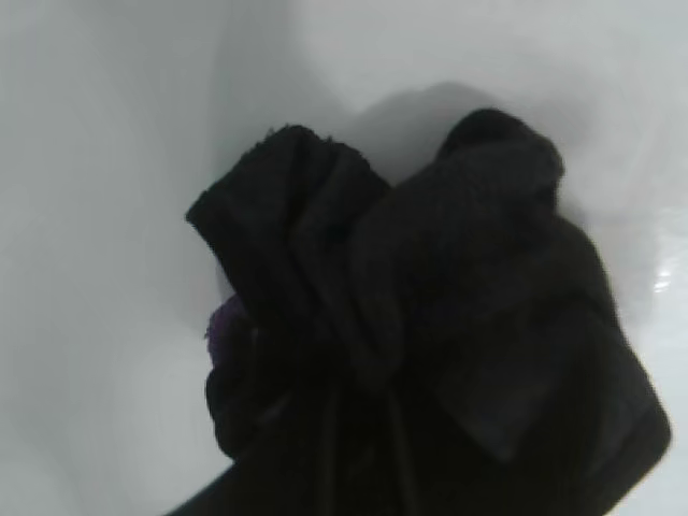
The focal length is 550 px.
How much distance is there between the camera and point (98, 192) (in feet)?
0.529

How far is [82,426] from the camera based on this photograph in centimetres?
18.4

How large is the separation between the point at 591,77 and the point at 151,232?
0.407 ft

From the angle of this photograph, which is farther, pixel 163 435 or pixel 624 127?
pixel 163 435

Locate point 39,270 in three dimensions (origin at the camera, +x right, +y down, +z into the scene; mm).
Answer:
(-94, 7, 169)

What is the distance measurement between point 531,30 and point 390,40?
0.109ft

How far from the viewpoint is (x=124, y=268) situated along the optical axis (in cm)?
16.6

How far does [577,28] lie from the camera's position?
12.9cm

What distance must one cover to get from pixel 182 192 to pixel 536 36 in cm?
10.1

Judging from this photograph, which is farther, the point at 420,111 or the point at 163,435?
the point at 163,435

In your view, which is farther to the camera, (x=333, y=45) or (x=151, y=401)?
(x=151, y=401)

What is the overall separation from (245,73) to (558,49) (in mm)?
78

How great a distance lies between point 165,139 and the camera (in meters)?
0.153

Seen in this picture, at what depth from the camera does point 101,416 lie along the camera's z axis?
0.181m

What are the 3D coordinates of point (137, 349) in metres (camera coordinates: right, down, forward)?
(-0.065, 0.032, 0.172)

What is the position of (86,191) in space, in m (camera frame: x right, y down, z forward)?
(-0.076, -0.016, 0.162)

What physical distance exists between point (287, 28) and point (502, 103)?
0.057 metres

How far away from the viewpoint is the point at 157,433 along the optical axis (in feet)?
0.582

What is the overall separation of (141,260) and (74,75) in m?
0.054

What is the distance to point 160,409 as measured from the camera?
0.175 m

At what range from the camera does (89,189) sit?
0.530ft
